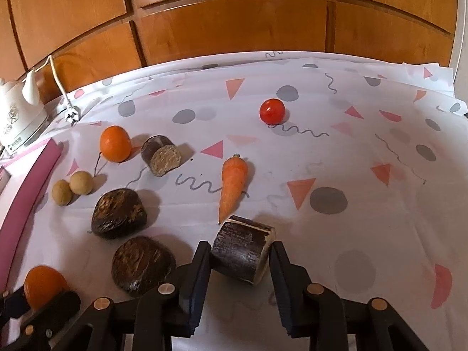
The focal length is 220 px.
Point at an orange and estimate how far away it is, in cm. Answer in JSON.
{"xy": [115, 140], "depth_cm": 20.0}
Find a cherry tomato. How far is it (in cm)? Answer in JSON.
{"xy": [273, 110], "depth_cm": 22.8}
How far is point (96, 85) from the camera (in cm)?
36.3
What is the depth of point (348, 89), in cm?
26.1
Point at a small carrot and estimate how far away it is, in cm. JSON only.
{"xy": [235, 170], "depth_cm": 17.4}
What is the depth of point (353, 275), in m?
0.121
